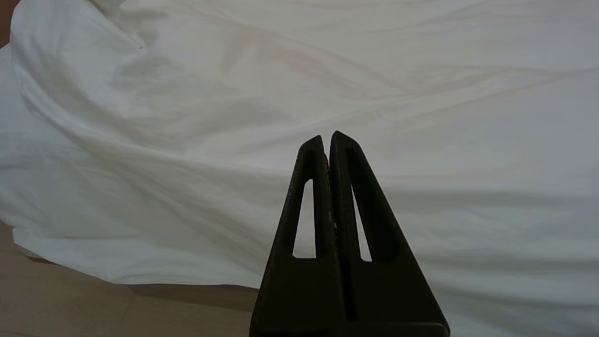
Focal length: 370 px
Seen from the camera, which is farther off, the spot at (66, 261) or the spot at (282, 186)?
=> The spot at (66, 261), by depth.
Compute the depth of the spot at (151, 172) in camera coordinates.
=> I'd say 0.379m.
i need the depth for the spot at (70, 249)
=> It's about 0.581m away.
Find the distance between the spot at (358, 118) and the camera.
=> It's roughly 0.363m from the lens.
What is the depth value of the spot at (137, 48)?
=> The depth is 0.398m.
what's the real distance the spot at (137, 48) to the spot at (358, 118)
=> They're about 0.251m apart.
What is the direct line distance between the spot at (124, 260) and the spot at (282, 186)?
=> It comes to 0.354m.
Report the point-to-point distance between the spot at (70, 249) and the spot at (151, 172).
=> About 0.317m.
